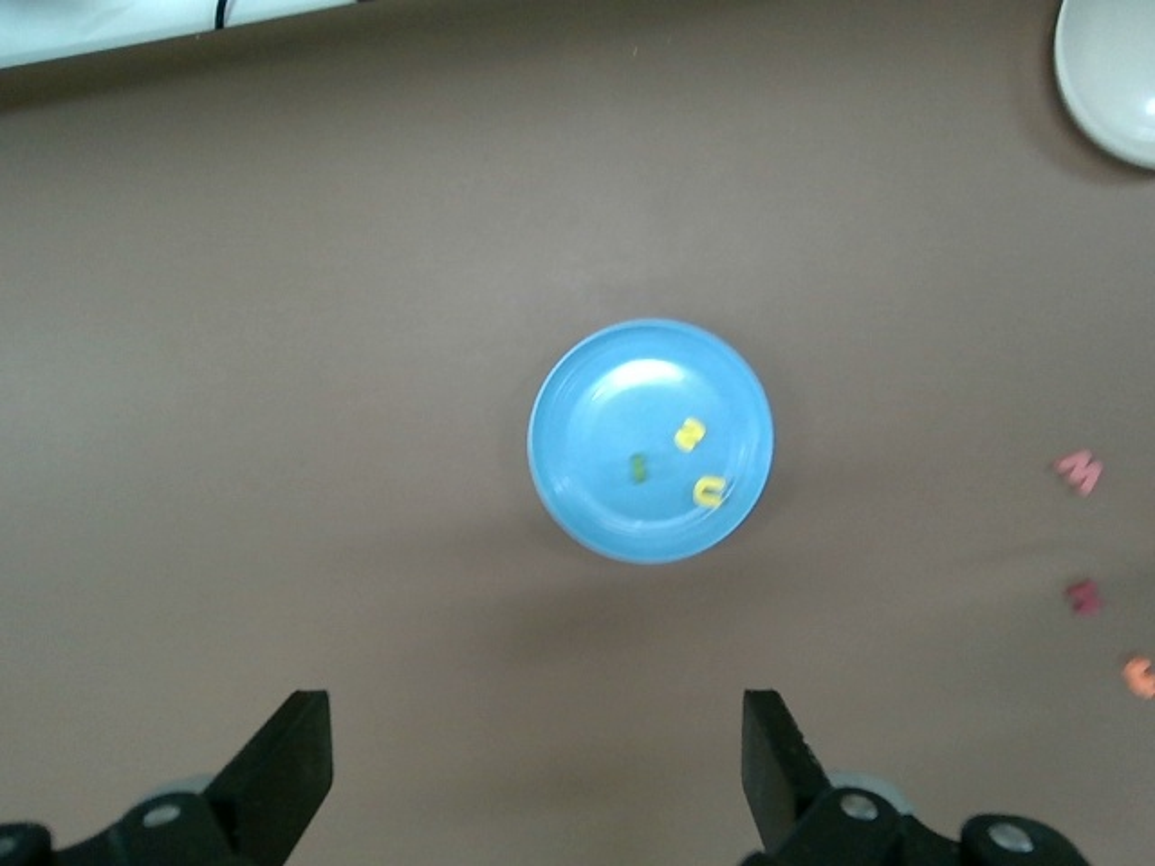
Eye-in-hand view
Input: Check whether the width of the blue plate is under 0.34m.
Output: yes
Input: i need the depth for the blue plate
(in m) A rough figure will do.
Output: 0.59m
